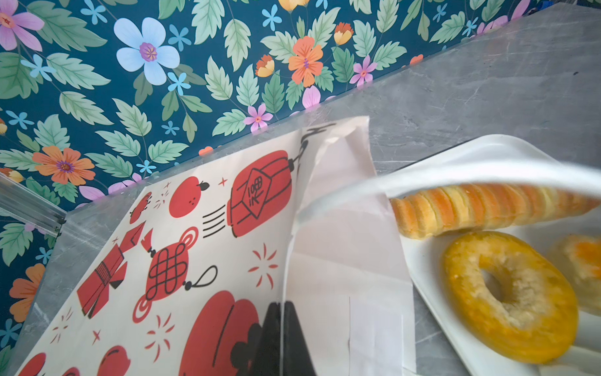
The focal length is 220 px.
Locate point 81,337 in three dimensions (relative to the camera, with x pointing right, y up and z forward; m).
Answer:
(-0.175, -0.111, 0.159)

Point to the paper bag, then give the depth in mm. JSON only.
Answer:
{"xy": [185, 245], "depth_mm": 158}

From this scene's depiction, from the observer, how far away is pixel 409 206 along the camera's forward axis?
245 millimetres

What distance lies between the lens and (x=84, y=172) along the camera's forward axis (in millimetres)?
398

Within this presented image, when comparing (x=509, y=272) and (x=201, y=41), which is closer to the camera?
(x=509, y=272)

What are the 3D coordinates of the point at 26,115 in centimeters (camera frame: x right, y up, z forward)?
(-43.3, 10.7, 31.1)

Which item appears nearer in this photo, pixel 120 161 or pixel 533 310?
pixel 533 310

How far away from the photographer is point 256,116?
459 mm

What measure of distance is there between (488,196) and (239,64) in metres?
0.40

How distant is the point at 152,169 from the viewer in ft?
1.46

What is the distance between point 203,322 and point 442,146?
369 mm

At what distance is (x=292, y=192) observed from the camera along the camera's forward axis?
0.13 meters

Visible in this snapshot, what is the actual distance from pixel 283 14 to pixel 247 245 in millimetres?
383

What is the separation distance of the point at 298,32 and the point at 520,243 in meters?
0.41

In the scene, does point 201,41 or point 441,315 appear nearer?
point 441,315

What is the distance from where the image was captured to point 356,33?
1.409 ft

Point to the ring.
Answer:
(508, 297)

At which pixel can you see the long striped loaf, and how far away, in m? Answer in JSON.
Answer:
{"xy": [474, 209], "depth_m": 0.227}

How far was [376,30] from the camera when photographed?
44.0 centimetres

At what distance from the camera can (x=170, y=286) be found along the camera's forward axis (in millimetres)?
144
